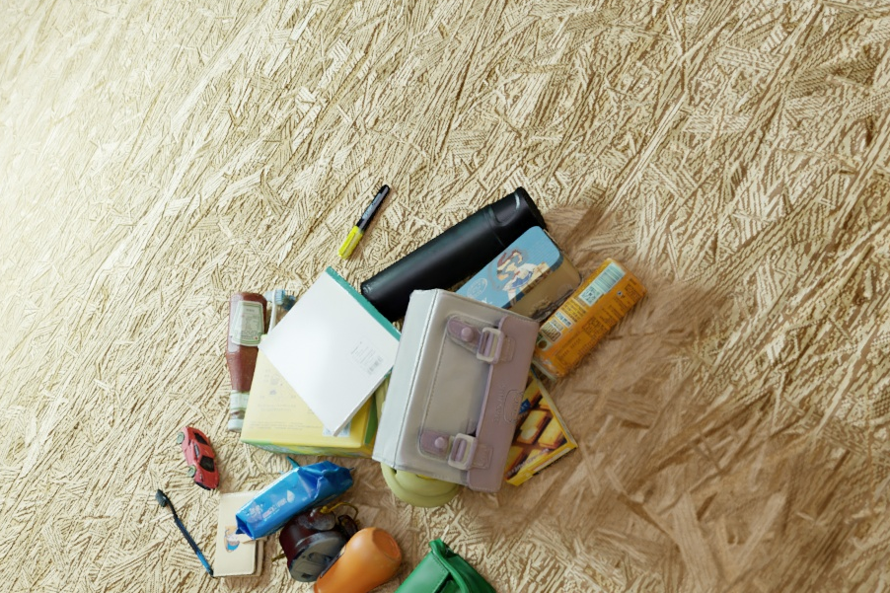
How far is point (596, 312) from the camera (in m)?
0.99
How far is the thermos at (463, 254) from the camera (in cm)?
115.2
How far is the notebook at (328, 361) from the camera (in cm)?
116.2
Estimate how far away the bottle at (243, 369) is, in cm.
132.3
